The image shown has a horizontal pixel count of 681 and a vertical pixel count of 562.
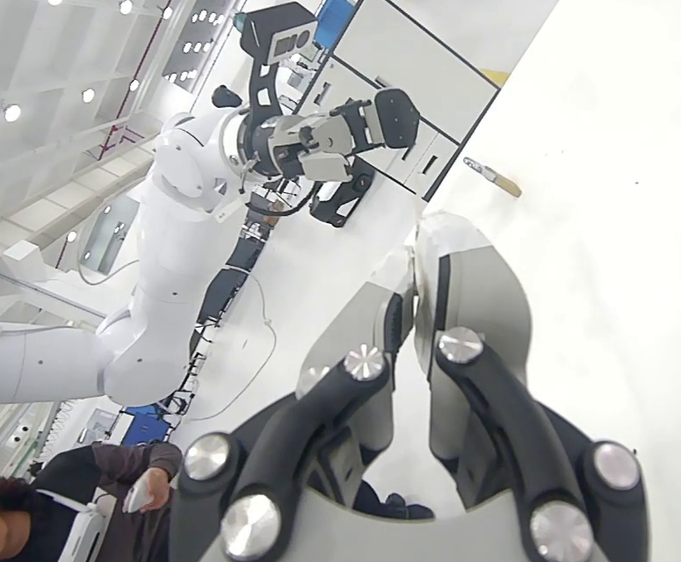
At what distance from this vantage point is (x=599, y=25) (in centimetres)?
38.4

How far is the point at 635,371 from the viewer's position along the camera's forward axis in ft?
0.74

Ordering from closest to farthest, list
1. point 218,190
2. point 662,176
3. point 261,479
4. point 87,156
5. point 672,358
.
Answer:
point 261,479
point 672,358
point 662,176
point 218,190
point 87,156

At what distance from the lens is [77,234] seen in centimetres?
555.9

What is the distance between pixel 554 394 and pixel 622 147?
0.20m

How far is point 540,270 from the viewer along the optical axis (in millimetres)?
331

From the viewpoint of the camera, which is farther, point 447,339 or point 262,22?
point 262,22

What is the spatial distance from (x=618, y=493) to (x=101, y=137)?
6.76m

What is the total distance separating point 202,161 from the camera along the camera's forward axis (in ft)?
1.40

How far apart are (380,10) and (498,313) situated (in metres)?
2.12

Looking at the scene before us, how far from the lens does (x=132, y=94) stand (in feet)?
18.59

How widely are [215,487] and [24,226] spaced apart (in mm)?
6097

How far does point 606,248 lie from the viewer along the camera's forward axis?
0.904ft

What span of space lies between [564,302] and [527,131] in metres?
0.23

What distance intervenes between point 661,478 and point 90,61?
20.355 feet

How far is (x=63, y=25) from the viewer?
4.18 m

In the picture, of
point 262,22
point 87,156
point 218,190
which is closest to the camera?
point 262,22

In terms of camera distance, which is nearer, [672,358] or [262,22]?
[672,358]

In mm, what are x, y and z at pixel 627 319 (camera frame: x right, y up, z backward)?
(180, -25, -242)

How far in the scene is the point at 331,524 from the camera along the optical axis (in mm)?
64

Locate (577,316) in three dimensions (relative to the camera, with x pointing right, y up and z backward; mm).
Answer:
(168, -26, -278)

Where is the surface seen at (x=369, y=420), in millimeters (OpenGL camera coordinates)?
(7, -27, -85)

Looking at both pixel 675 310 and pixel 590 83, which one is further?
pixel 590 83
